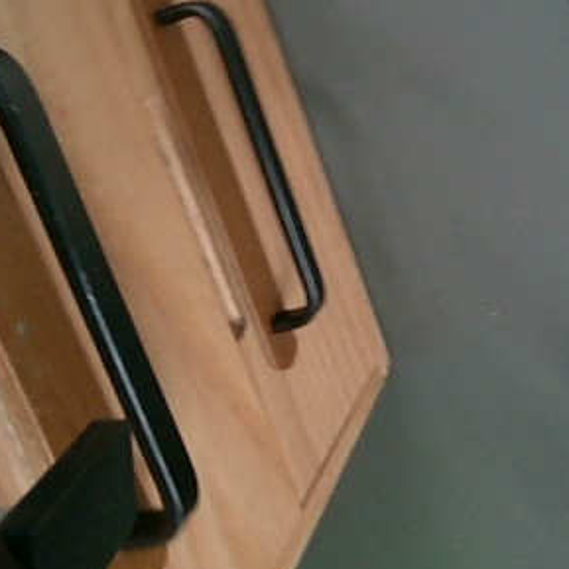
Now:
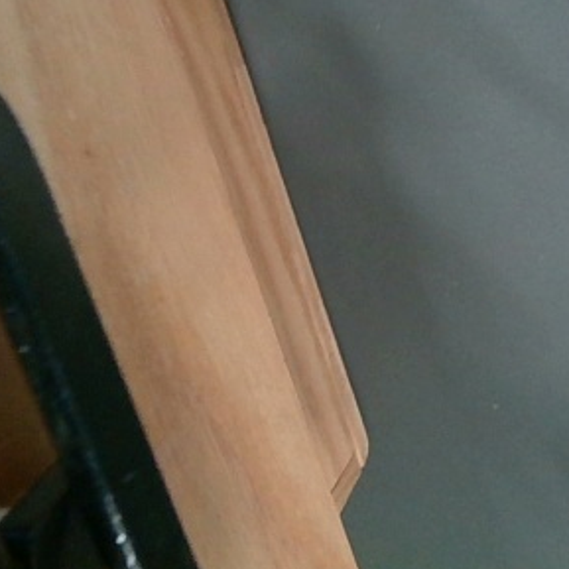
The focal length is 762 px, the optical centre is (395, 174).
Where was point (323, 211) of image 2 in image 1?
[344, 156]
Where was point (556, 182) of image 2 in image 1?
[535, 117]
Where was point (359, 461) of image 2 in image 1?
[382, 372]
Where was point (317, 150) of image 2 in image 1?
[338, 104]
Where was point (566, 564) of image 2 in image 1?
[557, 448]
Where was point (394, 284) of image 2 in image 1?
[405, 214]
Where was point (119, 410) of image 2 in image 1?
on the gripper
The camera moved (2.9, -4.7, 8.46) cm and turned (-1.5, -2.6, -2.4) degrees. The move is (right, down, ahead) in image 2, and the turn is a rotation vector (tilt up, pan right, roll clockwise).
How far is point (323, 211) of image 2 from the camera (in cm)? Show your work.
Same point in image 1: (344, 156)
Lens distortion: small
Without the rotation = (344, 156) rotated by (1.5, 2.6, 2.4) degrees = (380, 135)
Parallax in y = 135 - 211 = -76 px
Pixels from centre = 135 - 174 = -39 px
Depth = (focal length * move down - pixels from centre * move ahead) / parallax = (762 * (-4.7) - (-39) * 8.46) / (-76) = (-3581.4 - (-329.94)) / (-76) = -3251.46 / (-76) = 42.8 cm
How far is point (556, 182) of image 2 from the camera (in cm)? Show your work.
Same point in image 1: (535, 117)
Lens distortion: small
Without the rotation = (535, 117) rotated by (1.5, 2.6, 2.4) degrees = (574, 103)
Parallax in y = 103 - 182 = -79 px
Pixels from centre = 103 - 174 = -71 px
Depth = (focal length * move down - pixels from centre * move ahead) / parallax = (762 * (-4.7) - (-71) * 8.46) / (-79) = (-3581.4 - (-600.66)) / (-79) = -2980.74 / (-79) = 37.7 cm
